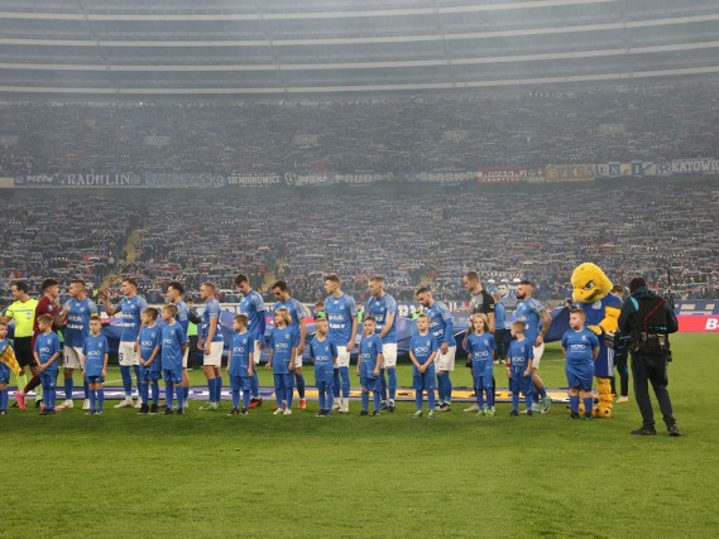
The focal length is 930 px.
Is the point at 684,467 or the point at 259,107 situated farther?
the point at 259,107

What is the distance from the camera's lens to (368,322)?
13.8 m

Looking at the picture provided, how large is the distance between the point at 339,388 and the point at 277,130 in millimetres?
42195

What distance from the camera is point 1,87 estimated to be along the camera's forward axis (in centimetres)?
5502

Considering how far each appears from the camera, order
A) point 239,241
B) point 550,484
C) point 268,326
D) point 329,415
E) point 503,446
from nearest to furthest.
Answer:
point 550,484 < point 503,446 < point 329,415 < point 268,326 < point 239,241

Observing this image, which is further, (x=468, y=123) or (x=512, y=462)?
(x=468, y=123)

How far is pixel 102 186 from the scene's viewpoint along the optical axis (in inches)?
1941

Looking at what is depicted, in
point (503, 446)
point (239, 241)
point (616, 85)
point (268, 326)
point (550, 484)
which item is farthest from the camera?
point (616, 85)

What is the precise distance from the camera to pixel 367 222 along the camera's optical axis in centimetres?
4905

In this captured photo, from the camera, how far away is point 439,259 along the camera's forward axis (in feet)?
146

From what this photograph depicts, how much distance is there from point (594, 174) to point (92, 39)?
2937 centimetres

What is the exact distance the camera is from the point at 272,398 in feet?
52.9

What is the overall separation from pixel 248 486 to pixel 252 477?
1.44ft

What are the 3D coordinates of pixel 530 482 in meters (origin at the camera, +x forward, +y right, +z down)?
(8.72, 1.60, 2.00)

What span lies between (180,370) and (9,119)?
44898 mm

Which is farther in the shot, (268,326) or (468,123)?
(468,123)

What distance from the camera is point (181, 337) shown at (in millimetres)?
14190

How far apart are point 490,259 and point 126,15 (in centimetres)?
2542

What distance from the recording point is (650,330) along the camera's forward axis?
11.6 metres

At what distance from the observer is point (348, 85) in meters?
57.3

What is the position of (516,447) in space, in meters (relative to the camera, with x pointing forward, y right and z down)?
(10.76, 1.81, 2.06)

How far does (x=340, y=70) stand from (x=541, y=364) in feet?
121

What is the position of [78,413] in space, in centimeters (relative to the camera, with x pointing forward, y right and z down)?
(1402, -427, 219)
